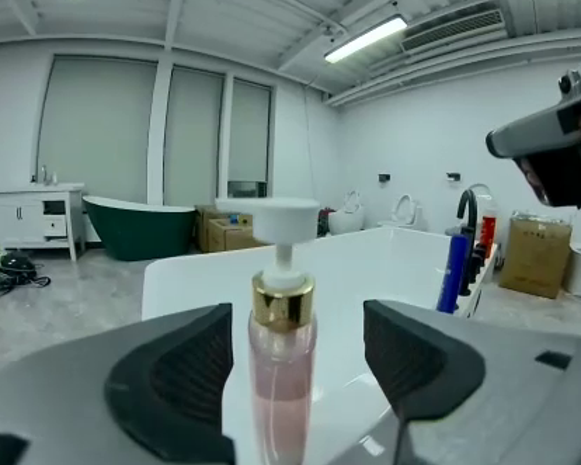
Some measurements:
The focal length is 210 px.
Check whether the distance from the camera to the bathtub at [403, 264] exceeds 2.3 feet. Write 1 for yes and 0 for no.
=> 1
What is the distance between the camera and the point at [271, 27]? (in feet) Just the number.
=> 6.8
Which has more distance from the camera: the point at [396, 288] or the point at [138, 96]?
=> point at [138, 96]
Estimate, in the real 3D scene, the distance from the point at [288, 107] to the bathtub at [403, 264]. (in feet) Just the number.
=> 11.2
Tell me if the point at [277, 58] is nearer to the camera than 4.2 feet. Write 1 for yes and 0 for no.
=> 0
How far back from the lens is the point at [359, 287]? (in feet) Just the number.
=> 4.2
